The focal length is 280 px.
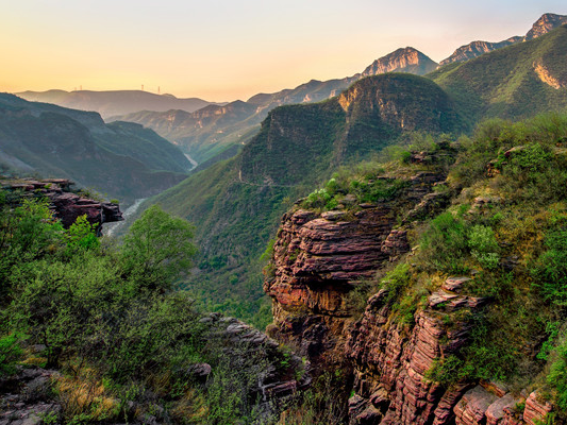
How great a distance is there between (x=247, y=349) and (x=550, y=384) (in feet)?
46.2

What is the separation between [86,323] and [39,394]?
9.59ft

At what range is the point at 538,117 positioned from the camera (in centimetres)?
1991

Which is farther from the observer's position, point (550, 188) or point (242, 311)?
point (242, 311)

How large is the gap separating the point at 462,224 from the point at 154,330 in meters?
16.6

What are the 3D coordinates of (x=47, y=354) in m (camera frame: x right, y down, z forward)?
(-8.12, 4.95, 10.60)

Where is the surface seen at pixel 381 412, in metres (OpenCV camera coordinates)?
(5.67, 11.46, 15.47)

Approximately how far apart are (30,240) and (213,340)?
36.9ft

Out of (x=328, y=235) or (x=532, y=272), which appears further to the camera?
(x=328, y=235)

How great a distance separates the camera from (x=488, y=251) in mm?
13486

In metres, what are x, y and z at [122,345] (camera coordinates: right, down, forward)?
(-6.05, 5.12, 11.37)

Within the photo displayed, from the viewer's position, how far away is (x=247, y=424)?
11977mm

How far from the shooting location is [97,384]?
9.61 meters

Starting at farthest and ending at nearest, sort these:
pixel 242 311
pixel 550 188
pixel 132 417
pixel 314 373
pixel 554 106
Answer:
pixel 554 106
pixel 242 311
pixel 314 373
pixel 550 188
pixel 132 417

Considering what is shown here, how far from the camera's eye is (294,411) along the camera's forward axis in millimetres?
16250

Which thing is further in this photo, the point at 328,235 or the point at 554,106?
the point at 554,106

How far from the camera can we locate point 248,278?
7136cm

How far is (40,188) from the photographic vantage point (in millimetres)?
25872

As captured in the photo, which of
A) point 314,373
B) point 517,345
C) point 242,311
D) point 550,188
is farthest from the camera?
point 242,311

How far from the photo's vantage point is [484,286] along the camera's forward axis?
12.6 meters

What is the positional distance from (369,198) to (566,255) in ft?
46.1

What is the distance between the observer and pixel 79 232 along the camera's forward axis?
71.1 ft

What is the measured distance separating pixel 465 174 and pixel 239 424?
2139cm
